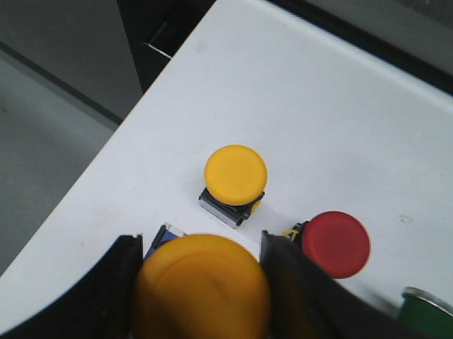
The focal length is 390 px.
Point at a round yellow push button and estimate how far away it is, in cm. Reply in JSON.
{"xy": [201, 299], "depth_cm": 10.2}
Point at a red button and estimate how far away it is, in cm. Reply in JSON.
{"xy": [335, 241], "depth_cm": 22.0}
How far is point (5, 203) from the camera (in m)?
1.105
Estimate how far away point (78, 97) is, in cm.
118.5
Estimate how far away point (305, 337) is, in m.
0.084
